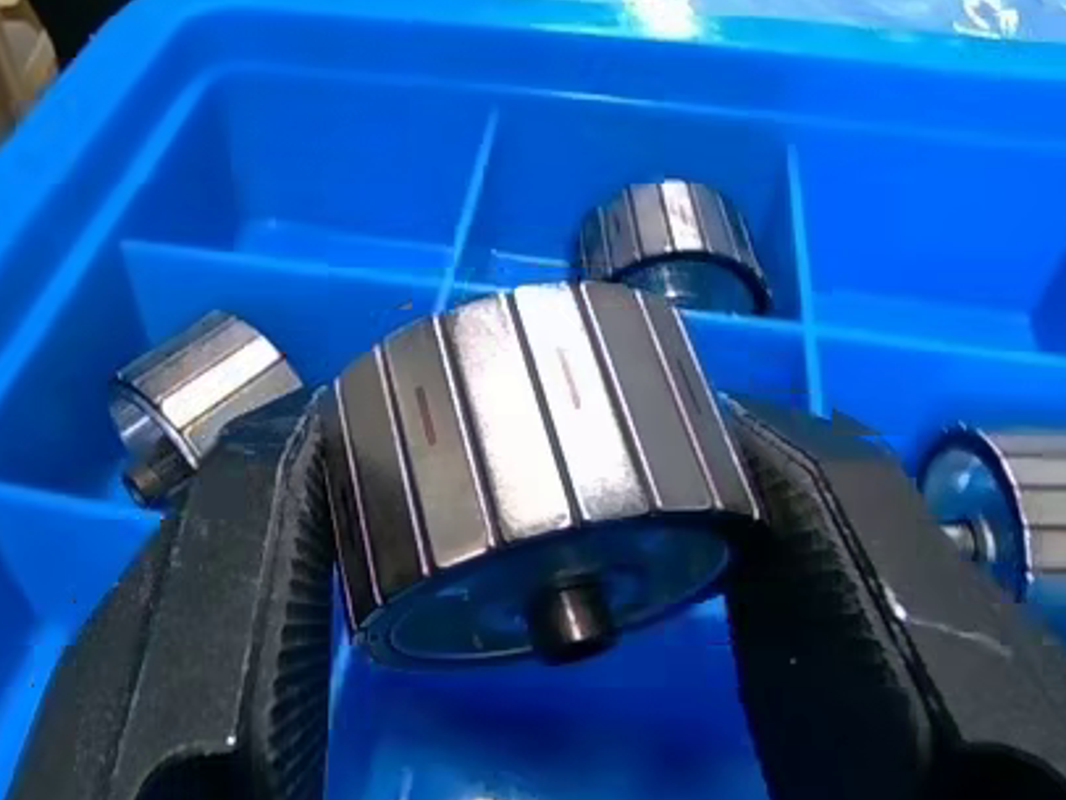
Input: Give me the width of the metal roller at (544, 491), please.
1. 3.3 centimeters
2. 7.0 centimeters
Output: 1. 3.3 centimeters
